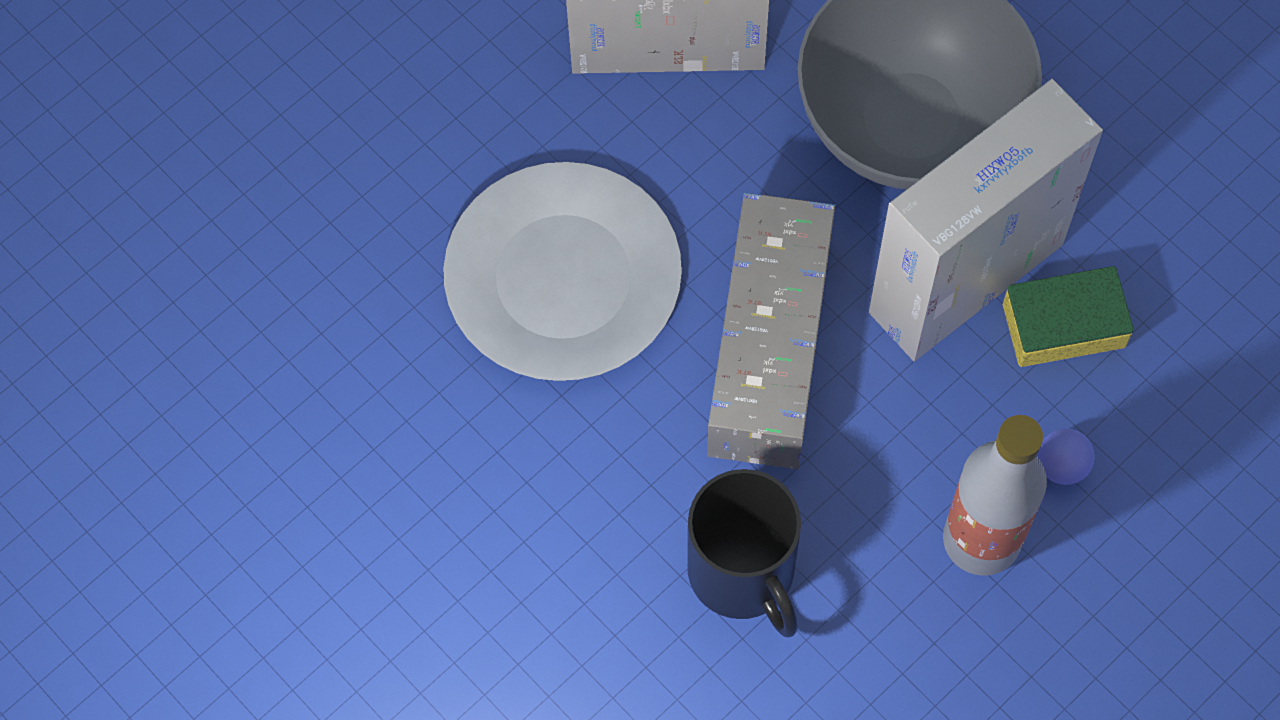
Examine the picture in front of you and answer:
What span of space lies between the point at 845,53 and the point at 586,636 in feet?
1.715

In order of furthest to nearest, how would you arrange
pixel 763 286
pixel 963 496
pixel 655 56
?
pixel 655 56, pixel 763 286, pixel 963 496

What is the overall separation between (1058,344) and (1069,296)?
1.62 inches

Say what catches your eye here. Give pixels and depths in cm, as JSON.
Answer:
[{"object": "box", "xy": [982, 219], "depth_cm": 178.4}]

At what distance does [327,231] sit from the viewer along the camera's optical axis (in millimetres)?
2014

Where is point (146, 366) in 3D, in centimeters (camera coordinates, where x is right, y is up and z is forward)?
(-38.8, -0.5, 197.4)

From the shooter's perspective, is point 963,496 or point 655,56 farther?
point 655,56

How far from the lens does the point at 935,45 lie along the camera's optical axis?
6.726 ft

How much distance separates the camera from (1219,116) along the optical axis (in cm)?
204.1

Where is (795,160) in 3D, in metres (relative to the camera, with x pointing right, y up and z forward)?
(0.126, 0.161, 2.031)

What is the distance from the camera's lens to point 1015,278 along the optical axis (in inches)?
77.90

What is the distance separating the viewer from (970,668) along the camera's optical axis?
6.155 ft

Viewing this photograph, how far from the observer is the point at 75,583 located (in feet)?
6.266

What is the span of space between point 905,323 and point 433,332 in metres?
0.371

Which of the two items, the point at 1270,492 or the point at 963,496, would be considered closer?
the point at 963,496

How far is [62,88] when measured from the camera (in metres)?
2.065

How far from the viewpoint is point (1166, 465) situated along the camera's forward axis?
1.932 metres

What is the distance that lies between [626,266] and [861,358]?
0.200 m
